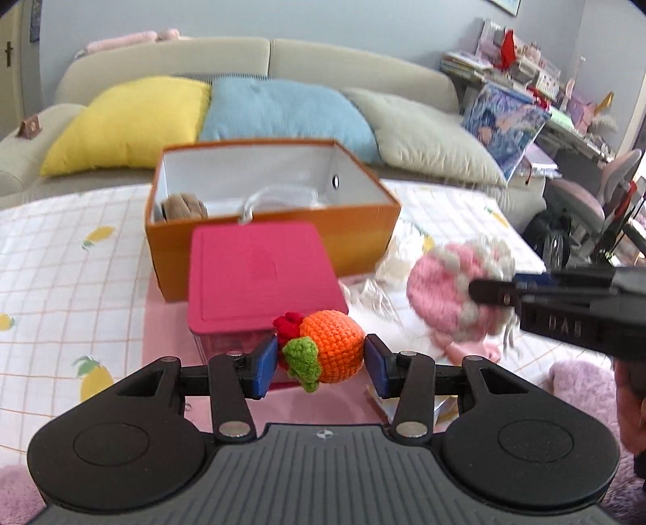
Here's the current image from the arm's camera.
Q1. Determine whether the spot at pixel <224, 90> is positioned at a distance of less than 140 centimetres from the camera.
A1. yes

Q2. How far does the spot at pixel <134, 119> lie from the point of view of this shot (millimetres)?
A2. Roughly 497 millimetres from the viewpoint.

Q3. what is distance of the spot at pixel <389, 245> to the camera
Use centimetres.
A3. Looks like 40.1 centimetres.

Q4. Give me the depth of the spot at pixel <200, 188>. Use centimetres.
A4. Estimated at 45.6 centimetres.

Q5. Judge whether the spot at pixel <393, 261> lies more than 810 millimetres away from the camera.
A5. no

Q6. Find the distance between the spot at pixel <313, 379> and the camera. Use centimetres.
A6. I'd estimate 13.9 centimetres.

